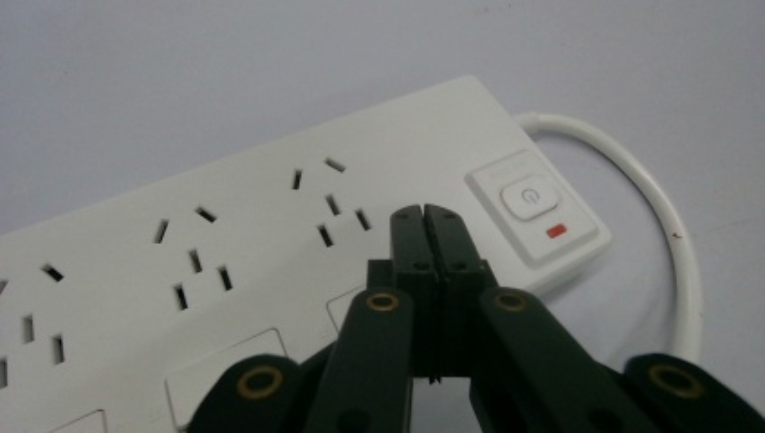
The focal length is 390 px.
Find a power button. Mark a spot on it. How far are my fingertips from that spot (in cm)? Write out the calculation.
Where the fingertips would meet: pixel (416, 242), depth ≈ 11.4 cm
Power button: pixel (529, 195), depth ≈ 12.8 cm
Forward = object depth − fingertip depth = 12.8 − 11.4 = 1.4 cm
Right of the fingertips ≈ 3.9 cm
Down from the fingertips ≈ -1.4 cm
Distance = √(forward² + right² + down²) = √(1.4² + 3.9² + (-1.4)²) = 4.4 cm
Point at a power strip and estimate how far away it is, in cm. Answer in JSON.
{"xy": [201, 275], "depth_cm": 11.2}
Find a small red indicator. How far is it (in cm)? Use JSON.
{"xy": [553, 231], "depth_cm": 12.2}
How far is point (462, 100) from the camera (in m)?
0.151
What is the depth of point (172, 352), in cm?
10.2
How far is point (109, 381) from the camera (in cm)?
9.8
